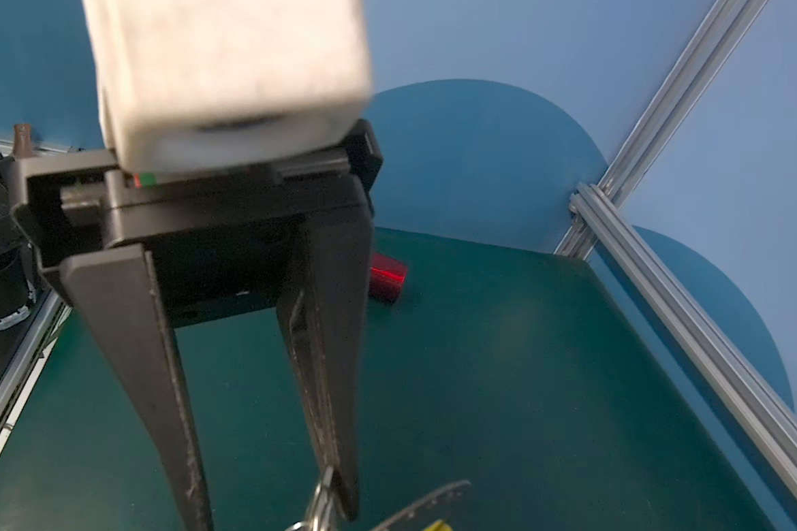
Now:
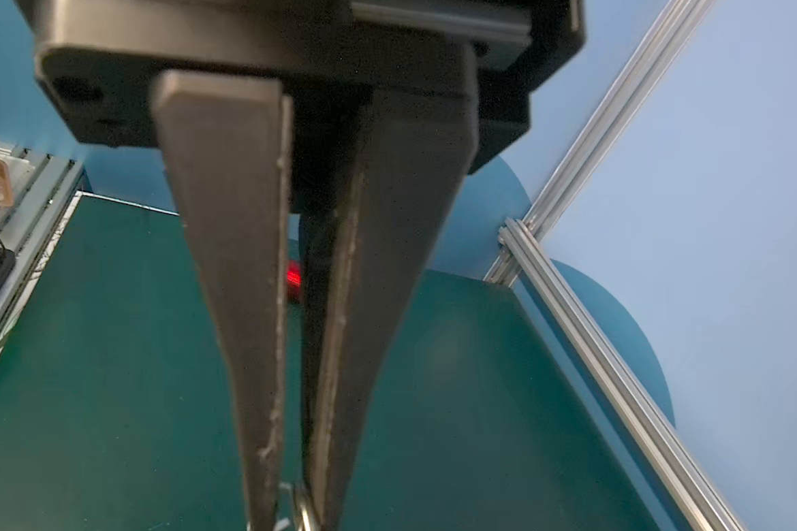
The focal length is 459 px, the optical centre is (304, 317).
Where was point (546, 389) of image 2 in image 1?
[628, 367]
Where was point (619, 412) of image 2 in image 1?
[719, 391]
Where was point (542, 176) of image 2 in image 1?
[619, 135]
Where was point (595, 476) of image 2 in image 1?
[690, 464]
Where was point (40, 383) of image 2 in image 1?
[91, 371]
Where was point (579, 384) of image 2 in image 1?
[668, 361]
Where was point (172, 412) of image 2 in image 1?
[218, 398]
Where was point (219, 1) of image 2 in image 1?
moved
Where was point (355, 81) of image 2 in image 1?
moved
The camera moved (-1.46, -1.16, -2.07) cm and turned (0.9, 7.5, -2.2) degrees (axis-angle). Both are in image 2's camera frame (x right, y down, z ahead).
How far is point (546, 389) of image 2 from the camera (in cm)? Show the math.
Same point in image 1: (628, 367)
Lens distortion: small
Corrected for the turn = (628, 367) rotated by (-0.9, -7.5, 2.2) degrees = (544, 381)
Shift in y = 381 - 389 = -8 px, too small to triangulate
Depth ~ 66.4 cm
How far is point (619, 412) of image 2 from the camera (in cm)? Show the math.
Same point in image 1: (719, 391)
Lens distortion: small
Corrected for the turn = (719, 391) rotated by (-0.9, -7.5, 2.2) degrees = (619, 404)
Shift in y = 404 - 412 = -8 px, too small to triangulate
Depth ~ 57.5 cm
